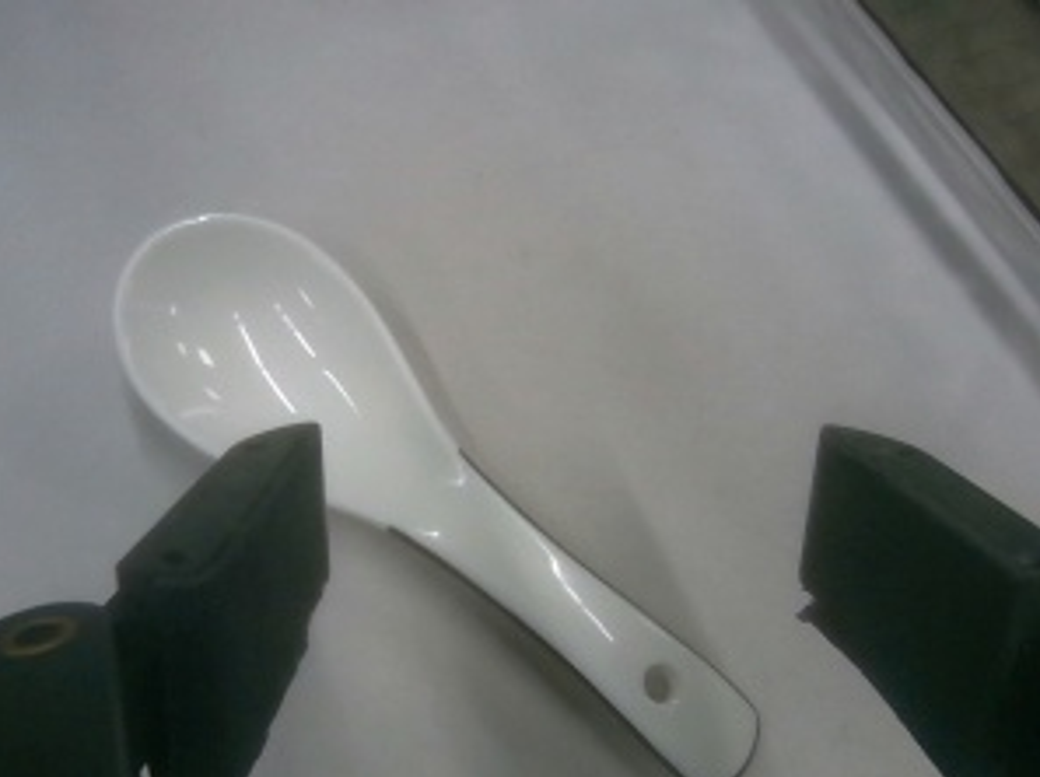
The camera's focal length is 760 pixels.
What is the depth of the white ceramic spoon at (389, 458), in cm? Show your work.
Physical span: about 13.5 cm
Edges: (138, 249), (749, 758)
Apparent span = sqrt((749 - 138)^2 + (758 - 249)^2) = 795 px
Distance from the camera = focal length * physical span / apparent span = 760 * 13.5 / 795 = 12.9 cm
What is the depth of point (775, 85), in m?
0.183
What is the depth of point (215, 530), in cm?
7.0
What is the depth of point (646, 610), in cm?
13.5
